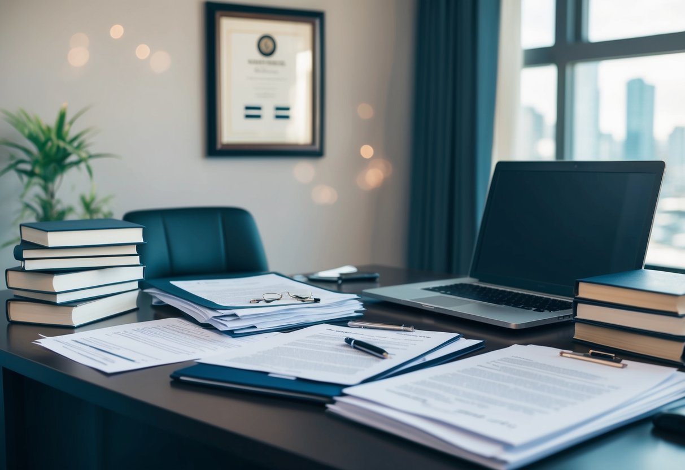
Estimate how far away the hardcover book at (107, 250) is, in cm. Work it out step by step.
Opposite edges: (13, 251), (136, 251)
Physical size: about 21.0 cm
Apparent size = 136 - 13 = 123 px
Focal length: about 680 px
Depth = focal length * physical size / apparent size = 680 * 21.0 / 123 = 116.1 cm
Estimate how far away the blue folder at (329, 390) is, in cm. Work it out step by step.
Opposite edges: (170, 376), (484, 347)
Physical size: about 37.2 cm
Apparent size = sqrt((484 - 170)^2 + (376 - 347)^2) = 315 px
Depth = focal length * physical size / apparent size = 680 * 37.2 / 315 = 80.3 cm
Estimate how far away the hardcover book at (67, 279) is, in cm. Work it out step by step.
Opposite edges: (6, 281), (143, 278)
Physical size: about 23.5 cm
Apparent size = sqrt((143 - 6)^2 + (281 - 278)^2) = 137 px
Depth = focal length * physical size / apparent size = 680 * 23.5 / 137 = 116.6 cm
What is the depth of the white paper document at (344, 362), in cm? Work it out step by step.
Opposite edges: (199, 361), (459, 335)
Physical size: about 35.0 cm
Apparent size = sqrt((459 - 199)^2 + (361 - 335)^2) = 261 px
Depth = focal length * physical size / apparent size = 680 * 35.0 / 261 = 91.2 cm
